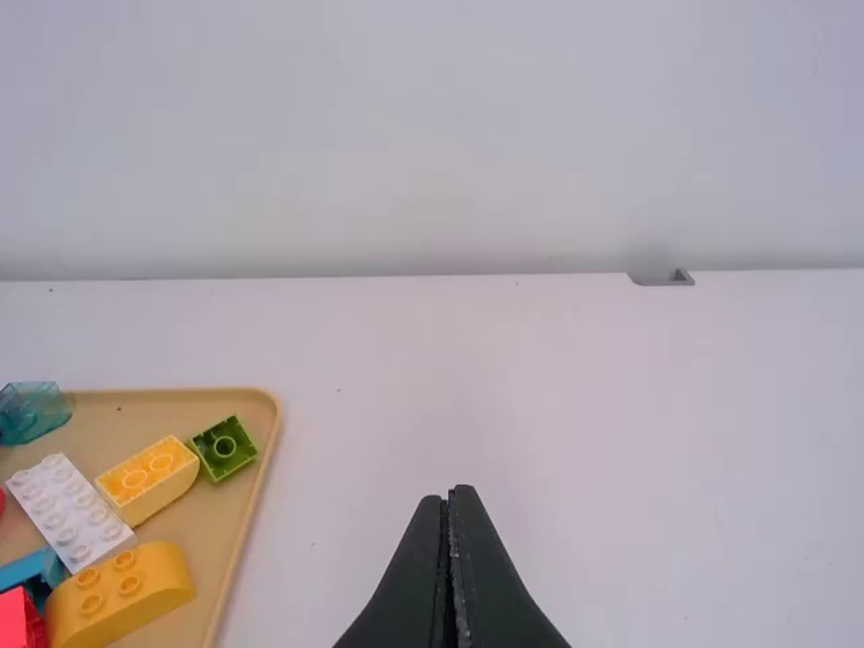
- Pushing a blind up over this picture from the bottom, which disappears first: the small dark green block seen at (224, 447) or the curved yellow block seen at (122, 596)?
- The curved yellow block
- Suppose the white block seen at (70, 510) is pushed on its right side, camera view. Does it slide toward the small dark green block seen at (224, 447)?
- No
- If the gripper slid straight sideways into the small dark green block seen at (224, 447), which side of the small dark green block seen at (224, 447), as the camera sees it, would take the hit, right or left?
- Right
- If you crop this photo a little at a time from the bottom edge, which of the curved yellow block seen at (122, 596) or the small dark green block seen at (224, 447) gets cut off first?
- The curved yellow block
